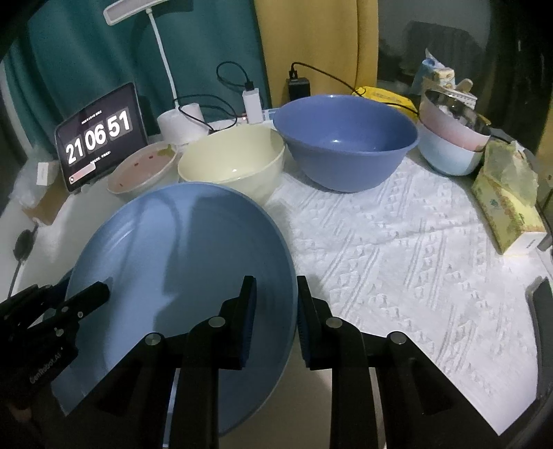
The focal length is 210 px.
How far does the camera sit from the spot at (421,289)?
a: 310 millimetres b: 155 millimetres

b: 155 millimetres

How far does the camera sit from the spot at (169,324)?
a: 370 millimetres b: 264 millimetres c: 188 millimetres d: 134 millimetres

d: 134 millimetres

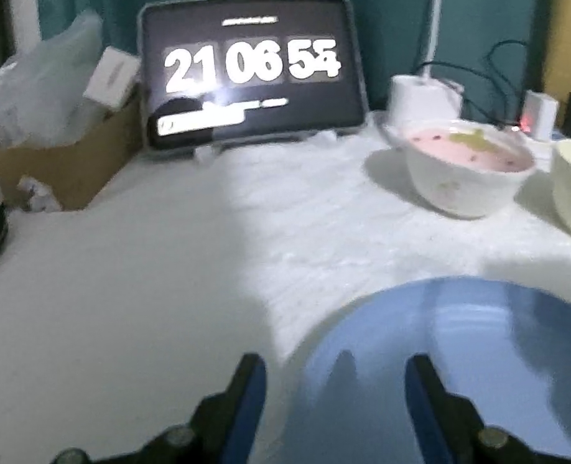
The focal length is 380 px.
How far does the camera sit from the spot at (305,316)?
a: 106 millimetres b: 432 millimetres c: 53 millimetres d: 214 millimetres

d: 214 millimetres

How far does the camera sit from the spot at (209,77)?
a: 246 millimetres b: 383 millimetres

b: 383 millimetres

